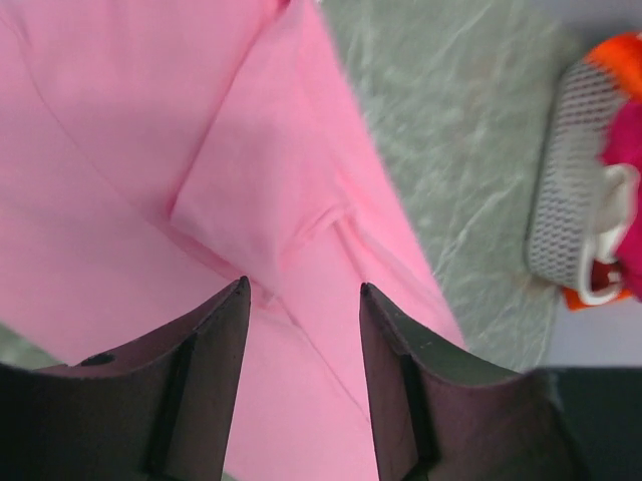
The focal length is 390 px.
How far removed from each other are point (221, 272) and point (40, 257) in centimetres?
9.8

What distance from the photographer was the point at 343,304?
0.342 meters

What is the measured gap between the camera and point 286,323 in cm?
30.5

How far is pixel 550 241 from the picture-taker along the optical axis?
0.524 meters

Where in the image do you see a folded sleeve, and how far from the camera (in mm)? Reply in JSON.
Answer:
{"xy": [263, 190], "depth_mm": 267}

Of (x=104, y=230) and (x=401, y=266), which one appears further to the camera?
(x=401, y=266)

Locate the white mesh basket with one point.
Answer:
(567, 180)

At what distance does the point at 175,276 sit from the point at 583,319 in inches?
28.96

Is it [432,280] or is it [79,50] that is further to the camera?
[432,280]

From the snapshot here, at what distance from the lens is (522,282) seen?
0.585m

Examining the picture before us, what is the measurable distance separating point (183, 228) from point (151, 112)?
67 millimetres

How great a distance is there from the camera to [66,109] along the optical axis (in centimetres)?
18.9

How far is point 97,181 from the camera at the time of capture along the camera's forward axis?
0.201 m

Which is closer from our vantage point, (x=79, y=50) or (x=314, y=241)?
(x=79, y=50)

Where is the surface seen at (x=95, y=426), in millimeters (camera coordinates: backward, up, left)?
(-54, -26, 31)

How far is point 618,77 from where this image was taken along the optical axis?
43.9cm

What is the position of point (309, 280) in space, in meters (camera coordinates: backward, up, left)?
(-0.312, -0.029, 0.008)

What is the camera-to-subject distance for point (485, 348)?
54.7 cm

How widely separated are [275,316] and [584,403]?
275mm
